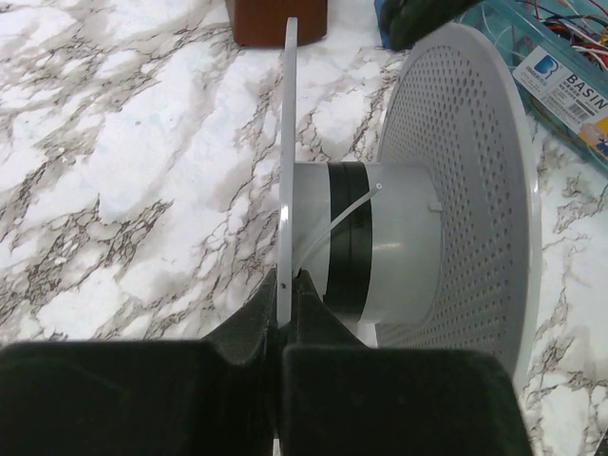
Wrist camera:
> which of the white plastic spool at pixel (394,242) and the spot at pixel (307,59) does the camera see from farther away
spot at pixel (307,59)
> i need the depth for the spot at pixel (135,254)
(in cm) Leave out the unit.
28.8
> Which is further into the scene, the spot at pixel (516,170) or the spot at pixel (504,43)?
spot at pixel (504,43)
> how far is it the white plastic spool at pixel (394,242) to the spot at pixel (504,43)
(in cm) Leave out the unit.
30.8
> Which object lies further away from the lens, the spot at pixel (388,216) or the spot at pixel (474,233)?
spot at pixel (388,216)
> depth from camera for the spot at pixel (196,266)
(in cm) Leave out the unit.
29.0
